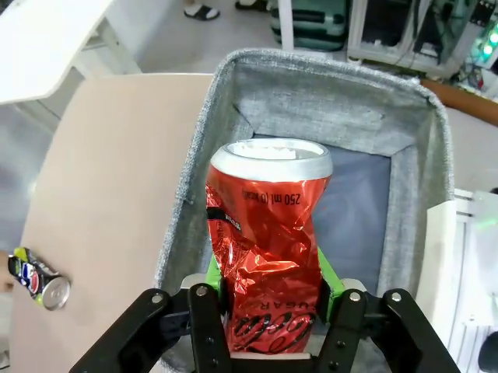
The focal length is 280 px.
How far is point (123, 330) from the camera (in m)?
0.081
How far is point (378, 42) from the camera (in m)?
1.096
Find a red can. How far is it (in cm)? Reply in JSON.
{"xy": [267, 183], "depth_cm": 10.1}
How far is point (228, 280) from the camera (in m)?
0.114
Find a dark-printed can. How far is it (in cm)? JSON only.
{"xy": [49, 287], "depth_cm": 27.4}
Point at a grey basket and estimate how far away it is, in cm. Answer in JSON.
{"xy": [362, 112], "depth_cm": 26.8}
